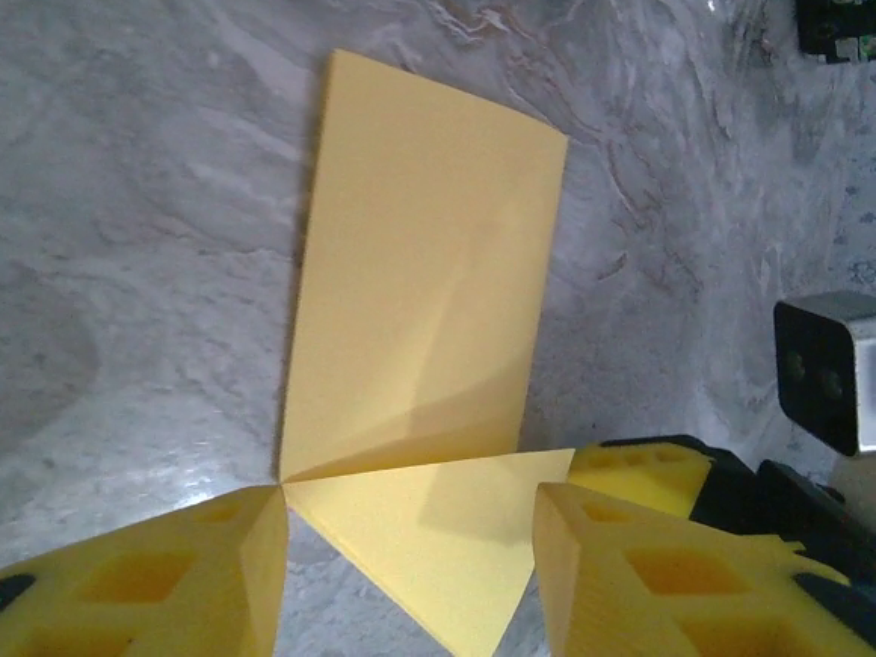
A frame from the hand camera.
Prompt: How far must I translate sideways so my jaws align with the paper @ [438, 181]? Use inches. Answer in a sentence.
Response: I need to move sideways to line up with the paper @ [438, 181], and the move is 0.3 inches to the right.

Prompt: After going 8 inches forward, am I still short of the paper @ [438, 181]? Answer yes or no.
Response: no

Prompt: Along the gripper frame's vertical axis, how far is the paper @ [438, 181] from where the gripper points? Use inches. Answer in a sentence.
Response: The up/down move of the end effector in its own frame that lines it up with the paper @ [438, 181] is 1.3 inches up.

